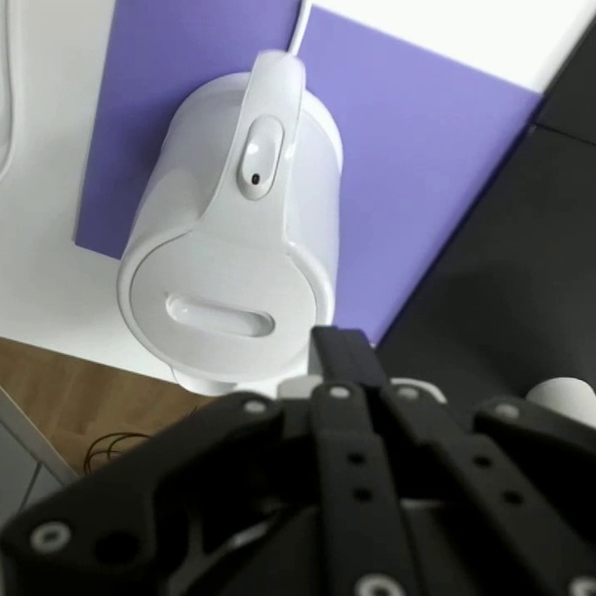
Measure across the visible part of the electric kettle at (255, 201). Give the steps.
Physical size: about 18.9 cm
Edges: (198, 377), (301, 61)
Size in the image = sqrt((301 - 198)^2 + (377 - 61)^2) = 332 px
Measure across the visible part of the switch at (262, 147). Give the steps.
Physical size: about 4.0 cm
Edges: (249, 199), (271, 116)
Size in the image = sqrt((271 - 249)^2 + (199 - 116)^2) = 86 px
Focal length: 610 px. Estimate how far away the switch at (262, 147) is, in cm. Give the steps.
Distance from the camera = focal length * physical size / size in the image = 610 * 4.0 / 86 = 28.4 cm
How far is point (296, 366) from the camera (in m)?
0.361
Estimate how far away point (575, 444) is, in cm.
10.9
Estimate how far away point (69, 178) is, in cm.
50.8
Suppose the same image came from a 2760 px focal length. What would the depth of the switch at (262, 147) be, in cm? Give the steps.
Distance from the camera = focal length * physical size / size in the image = 2760 * 4.0 / 86 = 128.4 cm
